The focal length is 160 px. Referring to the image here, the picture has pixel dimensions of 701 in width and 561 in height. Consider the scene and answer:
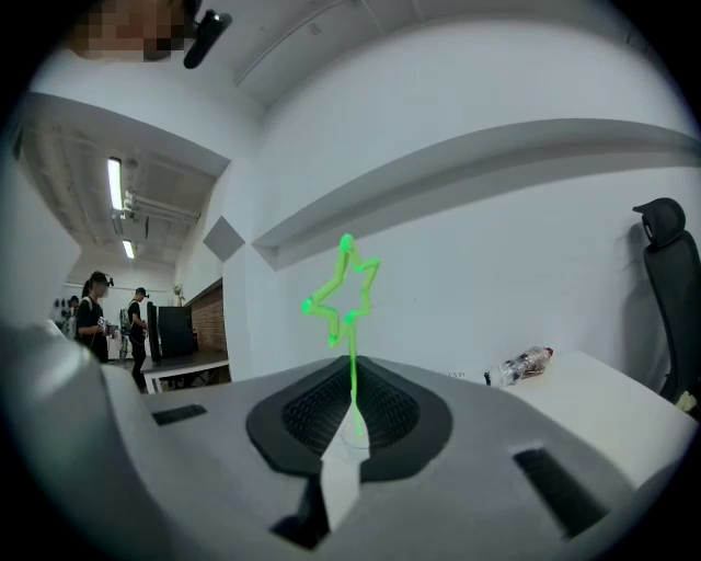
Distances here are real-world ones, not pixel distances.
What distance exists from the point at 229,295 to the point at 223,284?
14.6 centimetres

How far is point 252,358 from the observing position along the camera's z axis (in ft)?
2.36

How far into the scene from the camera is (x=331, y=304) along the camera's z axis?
73.1 centimetres

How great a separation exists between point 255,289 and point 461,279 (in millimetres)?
955

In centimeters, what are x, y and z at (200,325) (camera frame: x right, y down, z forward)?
(-224.7, 73.4, 191.3)

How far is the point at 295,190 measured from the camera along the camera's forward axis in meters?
0.70

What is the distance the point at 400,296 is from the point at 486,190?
0.50 m

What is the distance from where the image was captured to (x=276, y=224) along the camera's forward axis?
2.431 ft

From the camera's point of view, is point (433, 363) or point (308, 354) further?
point (308, 354)

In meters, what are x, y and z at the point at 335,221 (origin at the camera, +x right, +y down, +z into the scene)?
(-0.075, -0.263, 0.765)

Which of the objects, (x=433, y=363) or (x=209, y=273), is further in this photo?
(x=209, y=273)

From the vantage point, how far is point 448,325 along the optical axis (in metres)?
0.49

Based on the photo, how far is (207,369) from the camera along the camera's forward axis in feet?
3.41

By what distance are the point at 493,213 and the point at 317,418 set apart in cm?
68.1

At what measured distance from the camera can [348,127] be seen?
578 mm

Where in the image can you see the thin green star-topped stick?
[345, 286]

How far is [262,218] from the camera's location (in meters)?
0.82

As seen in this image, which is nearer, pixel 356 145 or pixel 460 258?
pixel 460 258
